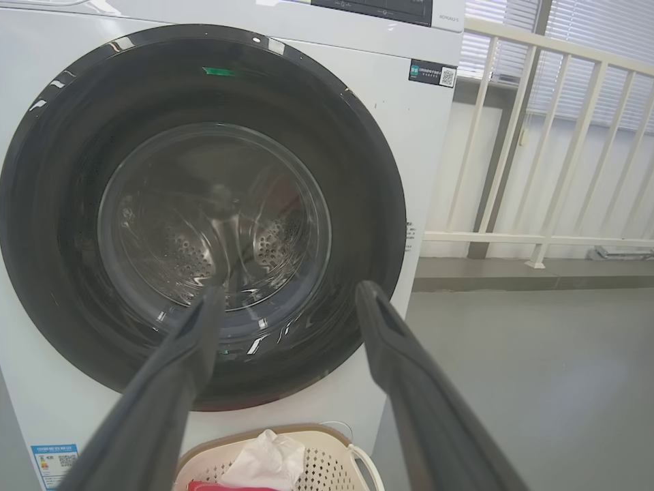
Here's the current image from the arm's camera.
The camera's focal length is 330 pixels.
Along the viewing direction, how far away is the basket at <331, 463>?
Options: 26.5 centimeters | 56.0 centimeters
56.0 centimeters
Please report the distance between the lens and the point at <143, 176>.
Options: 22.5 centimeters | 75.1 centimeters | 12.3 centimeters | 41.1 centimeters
41.1 centimeters
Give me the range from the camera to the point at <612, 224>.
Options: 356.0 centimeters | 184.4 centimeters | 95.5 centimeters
184.4 centimeters
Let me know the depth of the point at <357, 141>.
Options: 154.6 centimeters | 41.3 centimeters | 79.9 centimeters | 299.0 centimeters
41.3 centimeters
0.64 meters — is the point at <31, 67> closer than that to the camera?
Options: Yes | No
Yes
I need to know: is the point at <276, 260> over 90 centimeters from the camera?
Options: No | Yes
No
